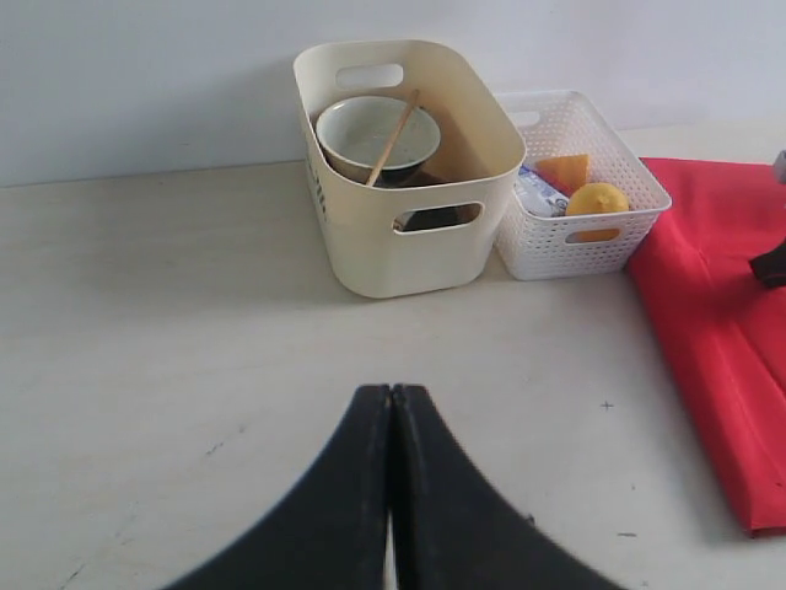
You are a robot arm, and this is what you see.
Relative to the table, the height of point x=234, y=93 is 9.1 centimeters.
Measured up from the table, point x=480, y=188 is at 13.3 centimeters.
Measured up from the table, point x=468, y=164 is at 6.1 centimeters.
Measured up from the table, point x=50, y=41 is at 15.5 centimeters.
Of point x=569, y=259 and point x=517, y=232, point x=569, y=259 is lower.
